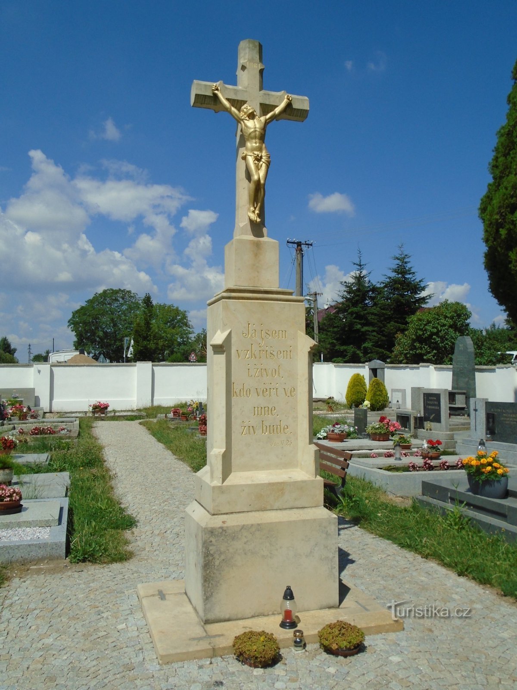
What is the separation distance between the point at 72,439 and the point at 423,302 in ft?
96.7

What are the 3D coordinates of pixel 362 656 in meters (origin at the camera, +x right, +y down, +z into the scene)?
(0.66, 1.98, 3.60)

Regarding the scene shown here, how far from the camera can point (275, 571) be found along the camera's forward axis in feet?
13.5

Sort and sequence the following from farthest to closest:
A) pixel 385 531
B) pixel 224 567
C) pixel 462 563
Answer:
1. pixel 385 531
2. pixel 462 563
3. pixel 224 567

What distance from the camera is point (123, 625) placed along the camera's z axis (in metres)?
4.11

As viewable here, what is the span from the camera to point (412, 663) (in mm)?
3529

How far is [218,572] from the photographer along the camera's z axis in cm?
398

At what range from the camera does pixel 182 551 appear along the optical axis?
6090 mm

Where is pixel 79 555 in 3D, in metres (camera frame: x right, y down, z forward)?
(-1.80, 2.11, 5.70)

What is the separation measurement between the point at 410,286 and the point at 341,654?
36.9 m

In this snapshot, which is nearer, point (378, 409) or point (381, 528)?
point (381, 528)

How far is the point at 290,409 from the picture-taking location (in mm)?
4480

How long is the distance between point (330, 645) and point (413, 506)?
13.4 feet

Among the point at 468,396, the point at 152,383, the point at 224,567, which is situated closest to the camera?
the point at 224,567

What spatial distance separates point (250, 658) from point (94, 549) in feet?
9.50

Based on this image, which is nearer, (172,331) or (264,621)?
(264,621)

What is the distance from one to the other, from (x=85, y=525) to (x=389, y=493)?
4.50 meters

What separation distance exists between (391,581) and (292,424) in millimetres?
1893

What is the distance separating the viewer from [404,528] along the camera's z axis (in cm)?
657

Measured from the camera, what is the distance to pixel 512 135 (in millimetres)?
16625

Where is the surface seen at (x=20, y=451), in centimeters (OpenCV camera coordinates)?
(-506, 226, 1206)

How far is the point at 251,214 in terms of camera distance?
184 inches

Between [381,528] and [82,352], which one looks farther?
[82,352]
